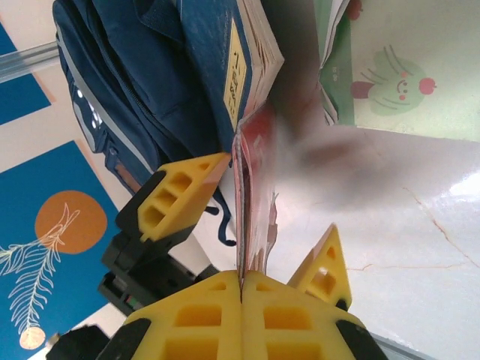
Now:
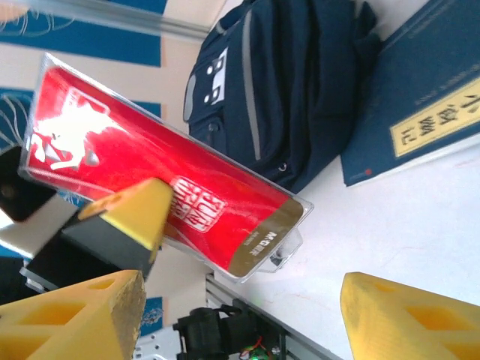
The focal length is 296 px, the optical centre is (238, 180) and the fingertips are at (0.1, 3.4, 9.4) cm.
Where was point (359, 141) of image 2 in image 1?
[215, 119]
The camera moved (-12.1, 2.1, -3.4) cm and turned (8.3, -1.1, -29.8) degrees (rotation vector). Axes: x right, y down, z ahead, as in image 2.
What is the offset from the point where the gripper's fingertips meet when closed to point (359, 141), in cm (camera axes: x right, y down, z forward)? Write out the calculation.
In image 1: (215, 119)
Lens distortion: small
With the camera's turn undone = (215, 119) rotated by (-8.3, 1.1, 29.8) degrees = (243, 159)
Disparity in x = 243 - 359 = -116 px
Pixels from centre = 243 - 238 = 5 px
Depth = (focal length · move right - pixels from centre · move ahead) / disparity = (296 · (-12.1) - 5 · (-3.4)) / (-116) = (-3581.6 - (-17)) / (-116) = -3564.6 / (-116) = 30.7 cm
Right of the camera ≈ 12.7 cm
Down from the camera ≈ -4.0 cm
Offset = (right, down, depth) - fingertips = (12.7, -4.0, 30.7) - (0.1, 3.4, 9.4) = (12.6, -7.4, 21.3) cm
Would the fingertips close on that exact spot? no
